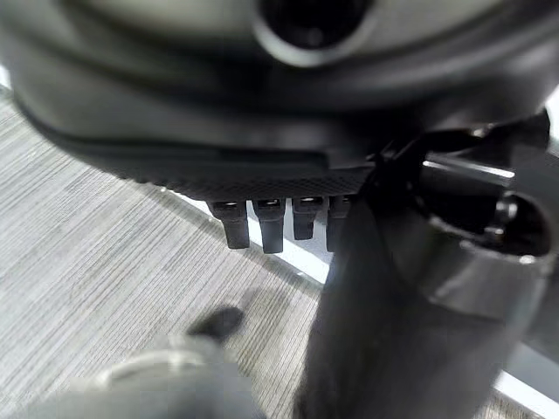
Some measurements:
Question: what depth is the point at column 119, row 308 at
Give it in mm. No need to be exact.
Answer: Around 551 millimeters.

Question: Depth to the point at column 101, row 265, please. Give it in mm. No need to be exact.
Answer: Around 583 millimeters.

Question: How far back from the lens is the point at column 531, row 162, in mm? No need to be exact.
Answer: Around 61 millimeters.

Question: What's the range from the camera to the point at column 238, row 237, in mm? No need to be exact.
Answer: Around 156 millimeters.

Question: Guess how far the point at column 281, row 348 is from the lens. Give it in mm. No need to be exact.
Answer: Around 557 millimeters.

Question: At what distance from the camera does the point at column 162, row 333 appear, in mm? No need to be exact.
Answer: Around 540 millimeters.

